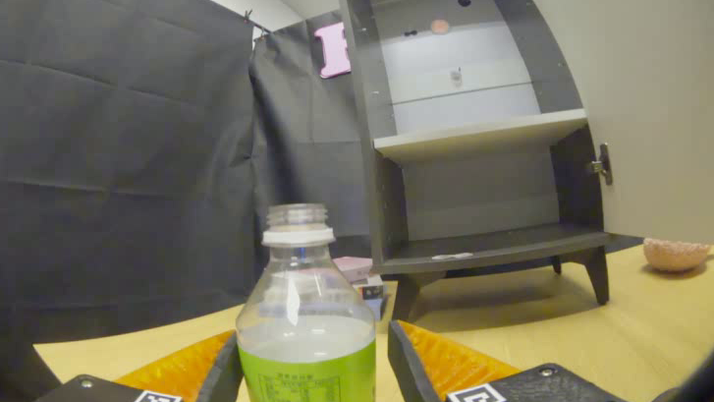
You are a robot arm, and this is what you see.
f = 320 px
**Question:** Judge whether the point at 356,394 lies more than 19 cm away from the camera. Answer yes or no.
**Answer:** no

